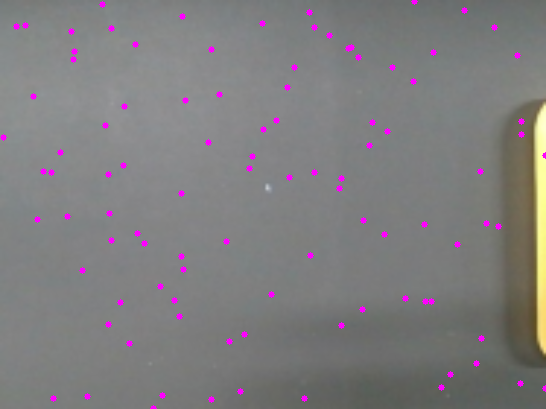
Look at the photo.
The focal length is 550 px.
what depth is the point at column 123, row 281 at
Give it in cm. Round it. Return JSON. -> {"value_cm": 55}
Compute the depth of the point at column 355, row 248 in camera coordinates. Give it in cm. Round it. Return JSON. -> {"value_cm": 56}
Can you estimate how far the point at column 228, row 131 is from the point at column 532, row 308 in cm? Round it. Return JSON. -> {"value_cm": 35}
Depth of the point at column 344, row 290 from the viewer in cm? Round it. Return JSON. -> {"value_cm": 56}
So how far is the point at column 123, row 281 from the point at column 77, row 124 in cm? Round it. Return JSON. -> {"value_cm": 16}
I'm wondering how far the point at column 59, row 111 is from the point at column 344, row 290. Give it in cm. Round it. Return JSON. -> {"value_cm": 33}
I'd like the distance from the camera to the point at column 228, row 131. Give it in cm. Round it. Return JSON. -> {"value_cm": 55}
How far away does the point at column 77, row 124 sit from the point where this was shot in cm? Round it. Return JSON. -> {"value_cm": 54}
